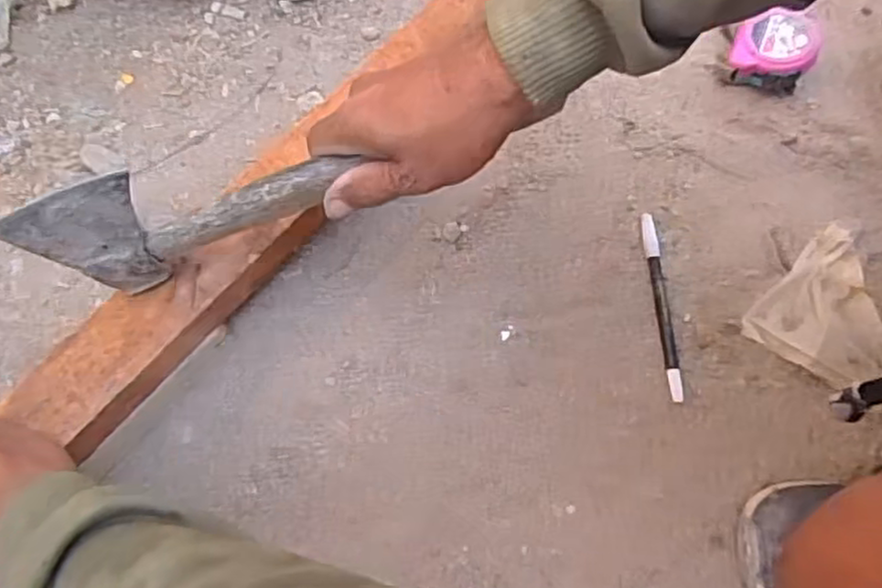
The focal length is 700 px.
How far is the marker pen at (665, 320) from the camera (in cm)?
53.1
